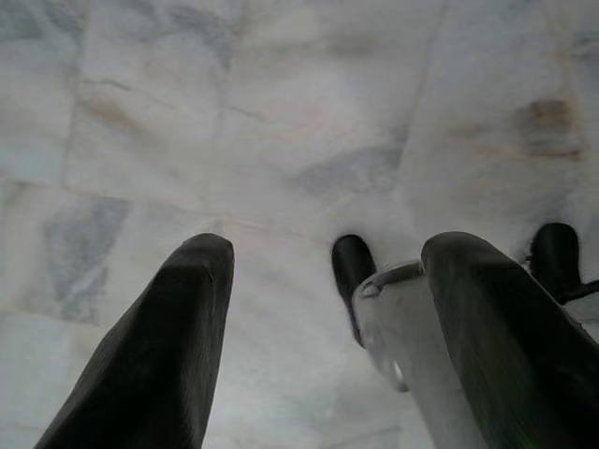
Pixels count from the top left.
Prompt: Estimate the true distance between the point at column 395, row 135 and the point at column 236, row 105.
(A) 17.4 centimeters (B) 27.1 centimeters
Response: (B)

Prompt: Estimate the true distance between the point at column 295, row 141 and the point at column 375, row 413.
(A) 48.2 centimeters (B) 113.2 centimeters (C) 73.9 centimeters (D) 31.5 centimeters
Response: (A)

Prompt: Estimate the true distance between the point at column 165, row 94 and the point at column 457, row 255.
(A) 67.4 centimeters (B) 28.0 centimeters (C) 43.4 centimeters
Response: (A)

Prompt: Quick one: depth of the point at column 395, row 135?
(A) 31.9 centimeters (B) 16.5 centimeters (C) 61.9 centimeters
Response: (C)

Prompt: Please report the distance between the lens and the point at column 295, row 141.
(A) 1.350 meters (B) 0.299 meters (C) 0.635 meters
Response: (C)

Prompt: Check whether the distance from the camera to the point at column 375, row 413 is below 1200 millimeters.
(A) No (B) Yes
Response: (B)

